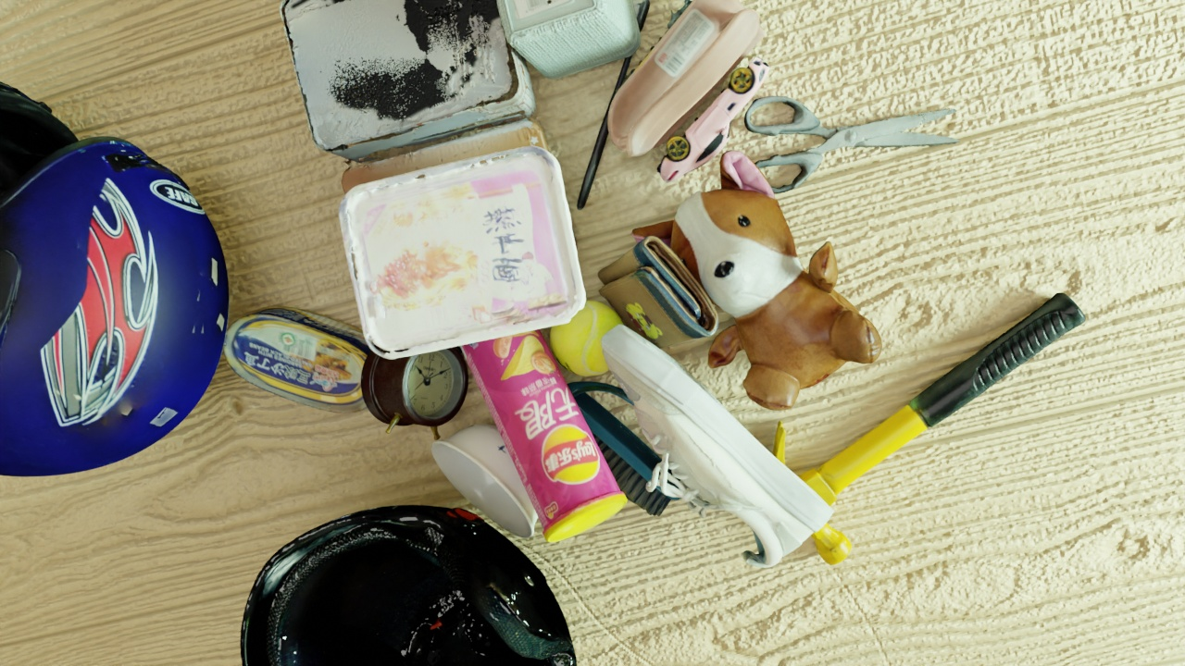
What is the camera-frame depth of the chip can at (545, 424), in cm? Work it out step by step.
Edge pixels: (502, 337), (588, 531)
Physical size across the line of sight ≈ 17.4 cm
Size in pixels = sqrt((588 - 502)^2 + (531 - 337)^2) = 212 px
Focal length ≈ 850 px
Depth = focal length * physical size / size in pixels = 850 * 17.4 / 212 = 69.8 cm
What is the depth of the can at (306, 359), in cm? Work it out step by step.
Edge pixels: (225, 334), (361, 374)
Physical size across the line of sight ≈ 12.8 cm
Size in pixels = sqrt((361 - 225)^2 + (374 - 334)^2) = 142 px
Depth = focal length * physical size / size in pixels = 850 * 12.8 / 142 = 76.6 cm
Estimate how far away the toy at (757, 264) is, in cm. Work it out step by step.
Edge pixels: (721, 156), (842, 365)
Physical size across the line of sight ≈ 19.6 cm
Size in pixels = sqrt((842 - 721)^2 + (365 - 156)^2) = 241 px
Depth = focal length * physical size / size in pixels = 850 * 19.6 / 241 = 69.1 cm
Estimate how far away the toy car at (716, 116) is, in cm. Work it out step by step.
Edge pixels: (768, 66), (661, 178)
Physical size across the line of sight ≈ 12.6 cm
Size in pixels = sqrt((768 - 661)^2 + (178 - 66)^2) = 155 px
Depth = focal length * physical size / size in pixels = 850 * 12.6 / 155 = 69.1 cm
